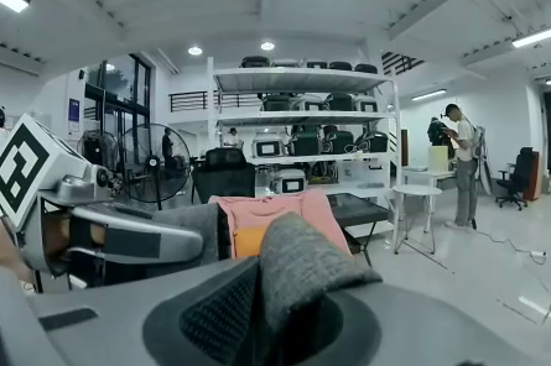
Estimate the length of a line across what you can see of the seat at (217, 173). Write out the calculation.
Physical size ≈ 51.9 cm
Endpoints: (193, 177), (254, 169)
Size in pixels = sqrt((254 - 193)^2 + (177 - 169)^2) = 62 px
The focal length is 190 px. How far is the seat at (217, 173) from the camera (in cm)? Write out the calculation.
Depth = focal length * physical size / size in pixels = 190 * 51.9 / 62 = 159.0 cm
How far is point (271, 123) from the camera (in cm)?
224.2
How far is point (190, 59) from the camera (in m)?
6.45
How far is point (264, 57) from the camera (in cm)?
186.0
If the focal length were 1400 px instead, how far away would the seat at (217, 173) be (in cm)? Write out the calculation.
Depth = focal length * physical size / size in pixels = 1400 * 51.9 / 62 = 1171.9 cm
